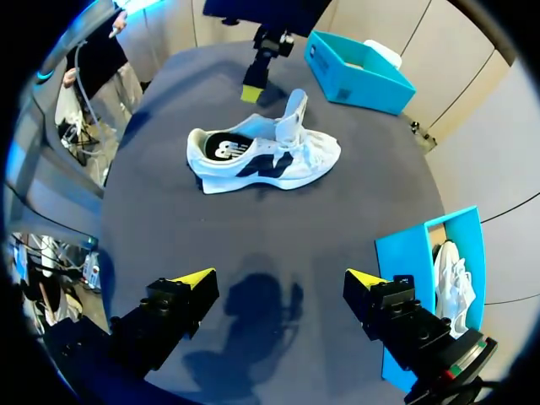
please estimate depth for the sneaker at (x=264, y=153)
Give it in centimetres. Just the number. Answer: 26.2
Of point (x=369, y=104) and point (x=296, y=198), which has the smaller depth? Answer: point (x=296, y=198)
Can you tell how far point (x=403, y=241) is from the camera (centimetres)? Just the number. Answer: 24.7
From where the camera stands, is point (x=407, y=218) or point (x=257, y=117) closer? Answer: point (x=257, y=117)
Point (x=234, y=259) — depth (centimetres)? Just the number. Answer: 29.3
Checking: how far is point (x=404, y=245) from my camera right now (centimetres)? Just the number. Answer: 24.4
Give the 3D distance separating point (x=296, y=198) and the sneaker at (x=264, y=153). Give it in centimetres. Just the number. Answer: 11.7
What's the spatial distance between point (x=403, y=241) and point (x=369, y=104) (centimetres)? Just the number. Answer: 45.1
